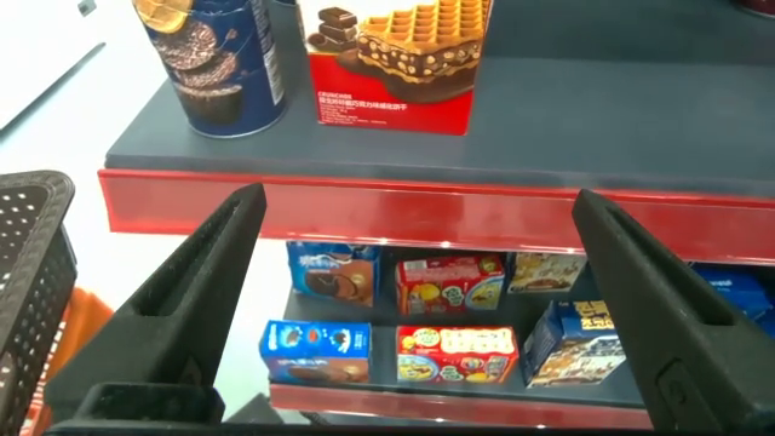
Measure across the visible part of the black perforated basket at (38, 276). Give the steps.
Physical size: about 15.7 cm
Opposite edges: (38, 171), (38, 383)
Size in pixels = 383 - 171 = 212 px
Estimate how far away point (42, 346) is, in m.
0.271
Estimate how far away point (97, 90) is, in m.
1.753
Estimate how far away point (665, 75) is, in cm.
29.3
